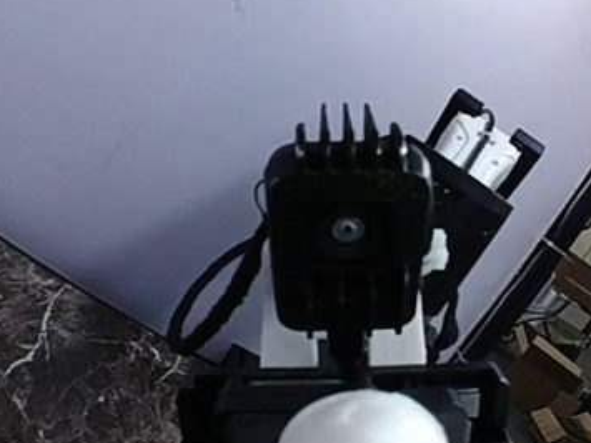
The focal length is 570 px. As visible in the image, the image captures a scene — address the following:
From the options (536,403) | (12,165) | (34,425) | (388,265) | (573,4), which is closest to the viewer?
(388,265)

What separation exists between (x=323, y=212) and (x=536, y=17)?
642mm

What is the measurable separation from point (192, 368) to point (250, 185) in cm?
23.9

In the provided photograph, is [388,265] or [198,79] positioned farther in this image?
[198,79]

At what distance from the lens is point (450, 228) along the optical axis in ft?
0.739

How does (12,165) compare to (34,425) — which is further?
(12,165)

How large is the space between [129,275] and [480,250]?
0.610 m

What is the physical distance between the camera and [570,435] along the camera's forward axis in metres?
2.977

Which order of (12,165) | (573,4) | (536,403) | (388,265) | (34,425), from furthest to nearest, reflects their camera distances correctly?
(536,403)
(12,165)
(573,4)
(34,425)
(388,265)

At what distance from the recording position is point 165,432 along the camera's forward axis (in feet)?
1.824

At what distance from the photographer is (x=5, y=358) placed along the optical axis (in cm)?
50.5

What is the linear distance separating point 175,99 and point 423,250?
1.956 ft

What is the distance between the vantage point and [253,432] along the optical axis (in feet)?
0.477

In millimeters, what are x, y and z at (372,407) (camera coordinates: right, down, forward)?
(9, 22, 65)

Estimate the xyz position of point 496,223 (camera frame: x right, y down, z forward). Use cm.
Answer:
(8.2, 0.1, 22.3)

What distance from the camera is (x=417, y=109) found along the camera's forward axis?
0.678 meters

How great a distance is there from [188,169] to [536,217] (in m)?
0.460

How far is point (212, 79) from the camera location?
2.215 feet

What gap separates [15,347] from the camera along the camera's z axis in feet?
1.727

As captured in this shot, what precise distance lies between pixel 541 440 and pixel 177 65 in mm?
3208

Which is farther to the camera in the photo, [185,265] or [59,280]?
[185,265]

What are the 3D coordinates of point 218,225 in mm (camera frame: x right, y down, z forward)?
(-98, 5, 732)

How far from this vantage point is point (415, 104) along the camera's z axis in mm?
677
